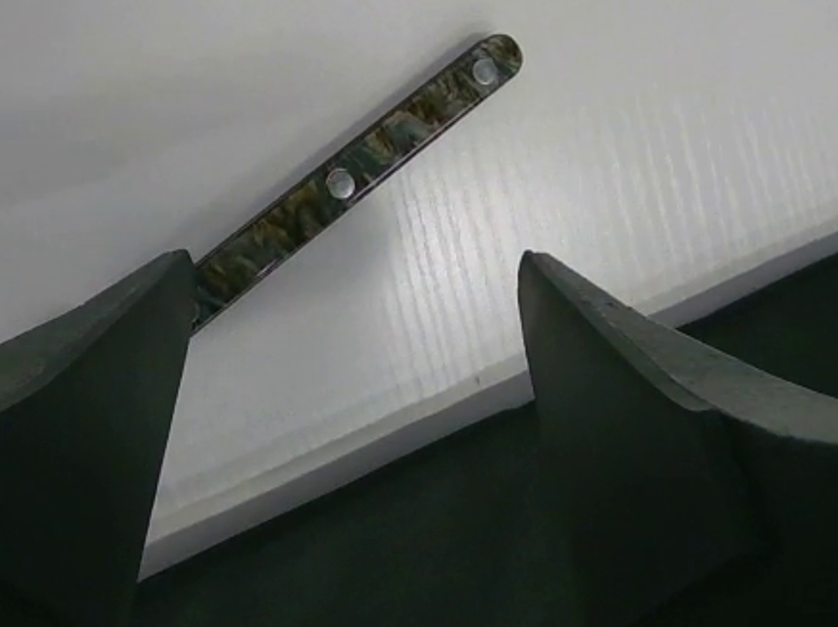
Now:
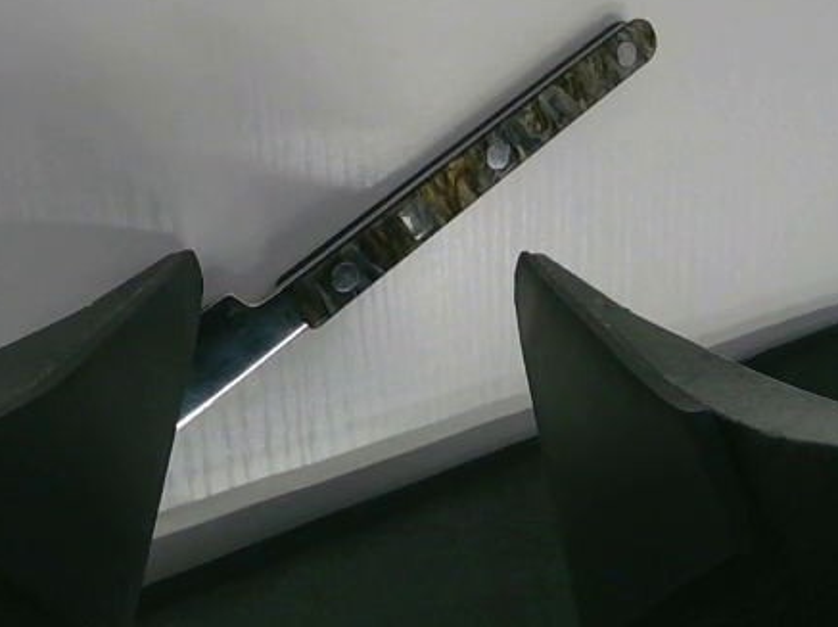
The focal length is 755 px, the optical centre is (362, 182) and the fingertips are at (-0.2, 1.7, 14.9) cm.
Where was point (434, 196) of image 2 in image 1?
[272, 229]
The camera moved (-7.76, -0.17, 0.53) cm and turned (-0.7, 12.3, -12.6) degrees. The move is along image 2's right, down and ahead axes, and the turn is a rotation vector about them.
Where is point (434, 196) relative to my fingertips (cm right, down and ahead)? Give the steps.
Match in image 1: (272, 229)
Lens distortion: small
With the camera's turn undone = (272, 229) rotated by (0.7, -12.3, 12.6) degrees = (94, 182)
Parallax in x = 94 - 434 = -340 px
Pixels from centre = 94 - 362 = -268 px
Depth = (focal length · move right - pixels from centre · move ahead) / parallax = (755 · (-7.76) - (-268) · 0.53) / (-340) = (-5858.8 - (-142.04)) / (-340) = -5716.76 / (-340) = 16.8 cm
Right of the camera = (x - centre x) · depth / focal length = (434 - 362) · 16.8 / 755 = 1.6 cm
Down from the camera = (y - centre y) · depth / focal length = (196 - 182) · 16.8 / 755 = 0.3 cm
Offset = (right, down, depth) - fingertips = (1.6, 0.3, 16.8) - (-0.2, 1.7, 14.9) = (1.8, -1.4, 1.9) cm
Between the fingers? no
